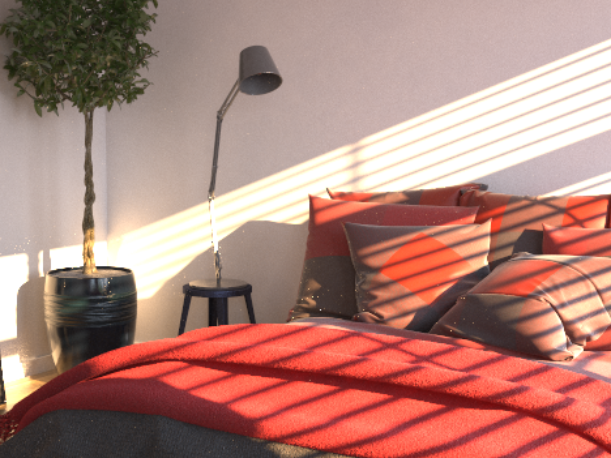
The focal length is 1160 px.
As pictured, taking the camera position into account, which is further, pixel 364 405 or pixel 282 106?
pixel 282 106

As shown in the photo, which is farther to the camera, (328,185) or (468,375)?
(328,185)

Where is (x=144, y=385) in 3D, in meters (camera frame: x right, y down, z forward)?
(-0.48, 0.47, 3.49)

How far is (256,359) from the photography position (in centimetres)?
344

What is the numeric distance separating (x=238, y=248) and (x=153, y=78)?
99cm

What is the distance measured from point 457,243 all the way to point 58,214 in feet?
7.59

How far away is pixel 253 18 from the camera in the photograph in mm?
5704

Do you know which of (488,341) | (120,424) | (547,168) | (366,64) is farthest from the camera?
(366,64)

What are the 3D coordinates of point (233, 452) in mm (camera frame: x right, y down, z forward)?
(-200, 620, 3208)

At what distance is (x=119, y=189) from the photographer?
6.23 m

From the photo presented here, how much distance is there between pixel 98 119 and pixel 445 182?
1.99 metres

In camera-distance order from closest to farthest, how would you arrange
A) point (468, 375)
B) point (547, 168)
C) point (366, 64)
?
point (468, 375)
point (547, 168)
point (366, 64)

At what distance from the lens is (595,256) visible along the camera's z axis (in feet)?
14.2

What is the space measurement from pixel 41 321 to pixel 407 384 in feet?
10.3

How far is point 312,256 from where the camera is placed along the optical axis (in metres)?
4.85

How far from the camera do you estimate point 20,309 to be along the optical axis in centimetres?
576

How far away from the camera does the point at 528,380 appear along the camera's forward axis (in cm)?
334

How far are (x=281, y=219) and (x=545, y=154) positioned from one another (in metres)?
1.40

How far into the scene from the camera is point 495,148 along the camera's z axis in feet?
16.8

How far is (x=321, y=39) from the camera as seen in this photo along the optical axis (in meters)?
5.52

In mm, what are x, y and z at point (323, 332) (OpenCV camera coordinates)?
(58, 337, 3766)

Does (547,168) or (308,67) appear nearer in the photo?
(547,168)

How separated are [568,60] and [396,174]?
0.96 metres
